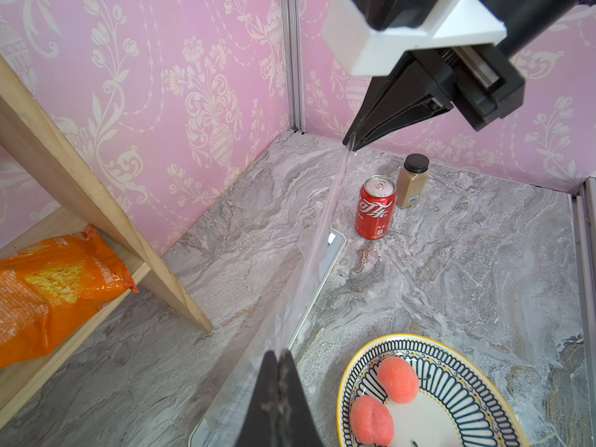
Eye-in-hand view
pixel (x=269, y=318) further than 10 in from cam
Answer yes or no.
yes
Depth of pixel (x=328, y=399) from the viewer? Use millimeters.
That's 366 mm.
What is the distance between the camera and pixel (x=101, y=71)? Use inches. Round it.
14 in, roughly.
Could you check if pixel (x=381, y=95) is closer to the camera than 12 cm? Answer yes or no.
no
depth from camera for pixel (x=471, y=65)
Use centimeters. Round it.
The camera is 15 cm from pixel (x=471, y=65).
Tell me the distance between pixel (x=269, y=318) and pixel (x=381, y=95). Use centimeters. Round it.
Straight line: 37 cm.
